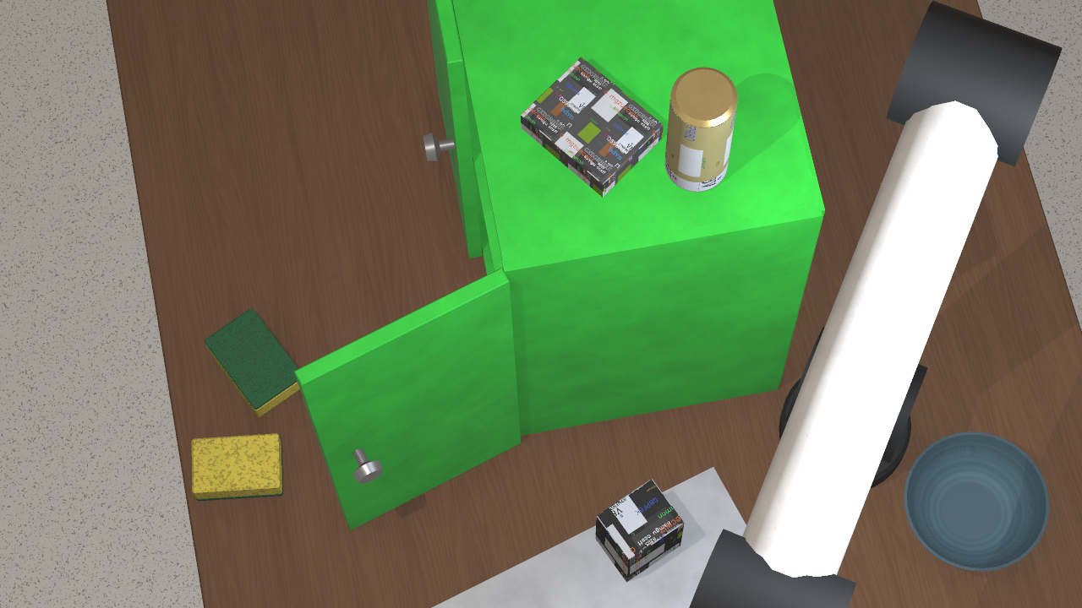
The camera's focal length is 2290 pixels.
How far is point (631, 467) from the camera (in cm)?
230.9
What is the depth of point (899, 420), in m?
2.153
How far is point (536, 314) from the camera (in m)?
2.008
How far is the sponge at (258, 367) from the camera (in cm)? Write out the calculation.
True size: about 9.9 cm
Edge pixels: (226, 324), (282, 399)
Apparent size = sqrt((282 - 226)^2 + (399 - 324)^2) = 94 px
Depth = focal length * true size / apparent size = 2290 * 9.9 / 94 = 241.2 cm
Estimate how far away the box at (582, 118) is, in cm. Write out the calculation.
True size: about 9.9 cm
Edge pixels: (548, 89), (635, 163)
Apparent size = sqrt((635 - 548)^2 + (163 - 89)^2) = 114 px
Depth = focal length * true size / apparent size = 2290 * 9.9 / 114 = 198.9 cm
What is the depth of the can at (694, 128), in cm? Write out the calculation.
True size: about 5.1 cm
Edge pixels: (668, 126), (732, 132)
Apparent size = sqrt((732 - 668)^2 + (132 - 126)^2) = 64 px
Depth = focal length * true size / apparent size = 2290 * 5.1 / 64 = 182.5 cm
